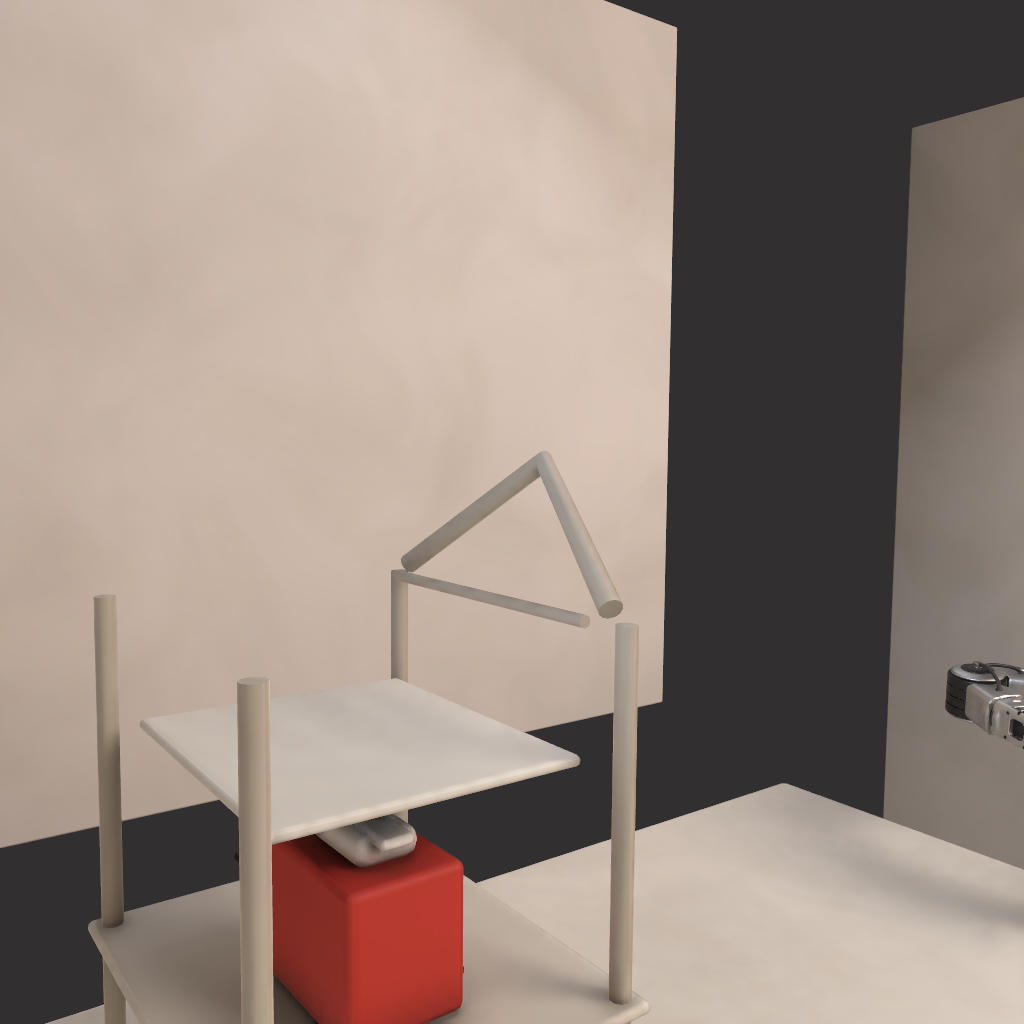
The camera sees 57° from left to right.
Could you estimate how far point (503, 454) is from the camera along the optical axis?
207.5 cm

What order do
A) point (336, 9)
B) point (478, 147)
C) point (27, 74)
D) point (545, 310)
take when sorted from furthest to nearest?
point (545, 310), point (478, 147), point (336, 9), point (27, 74)

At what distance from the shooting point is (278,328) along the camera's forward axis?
175.2cm

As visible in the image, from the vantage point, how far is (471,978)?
0.836 metres

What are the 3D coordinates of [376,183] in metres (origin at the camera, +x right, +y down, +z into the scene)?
(-0.265, -0.642, 1.850)

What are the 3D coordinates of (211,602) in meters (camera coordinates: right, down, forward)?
(-0.544, 0.164, 1.713)

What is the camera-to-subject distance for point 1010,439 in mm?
2806

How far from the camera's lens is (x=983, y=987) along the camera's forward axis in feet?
3.847

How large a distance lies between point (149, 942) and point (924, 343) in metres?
2.849

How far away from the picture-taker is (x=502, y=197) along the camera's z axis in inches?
79.81

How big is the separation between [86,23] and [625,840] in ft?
4.957

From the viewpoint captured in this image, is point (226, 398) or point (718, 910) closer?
point (718, 910)

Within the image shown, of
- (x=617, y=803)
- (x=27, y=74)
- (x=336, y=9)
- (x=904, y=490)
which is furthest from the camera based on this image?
(x=904, y=490)

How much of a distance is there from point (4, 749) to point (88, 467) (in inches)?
18.67

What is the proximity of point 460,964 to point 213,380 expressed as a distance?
119.6cm

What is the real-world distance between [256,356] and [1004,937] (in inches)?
58.93

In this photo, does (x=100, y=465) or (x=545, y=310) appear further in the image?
(x=545, y=310)

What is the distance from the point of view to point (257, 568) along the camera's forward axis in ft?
5.775

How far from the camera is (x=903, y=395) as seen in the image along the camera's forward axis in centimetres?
307.6

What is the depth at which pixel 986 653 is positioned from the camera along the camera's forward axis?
288.9 centimetres

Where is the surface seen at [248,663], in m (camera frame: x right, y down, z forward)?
(-0.491, 0.282, 1.763)

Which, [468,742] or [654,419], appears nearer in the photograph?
[468,742]

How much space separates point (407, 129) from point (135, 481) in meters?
0.872
